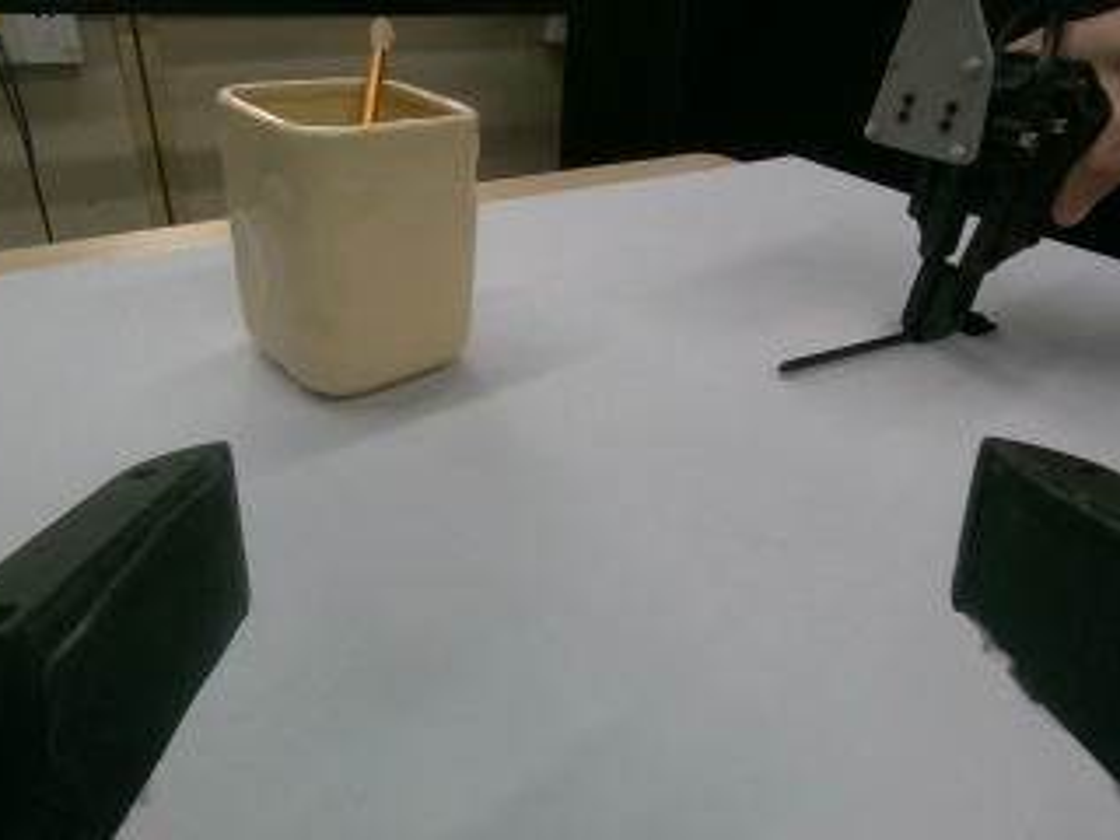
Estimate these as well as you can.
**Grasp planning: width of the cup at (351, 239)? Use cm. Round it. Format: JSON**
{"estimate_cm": 10}

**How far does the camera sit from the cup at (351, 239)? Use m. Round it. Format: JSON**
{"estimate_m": 0.27}

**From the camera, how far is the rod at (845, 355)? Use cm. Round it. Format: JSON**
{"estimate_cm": 38}

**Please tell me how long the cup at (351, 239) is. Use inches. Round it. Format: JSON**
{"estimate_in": 5}

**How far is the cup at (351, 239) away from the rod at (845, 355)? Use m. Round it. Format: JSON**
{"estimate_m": 0.25}

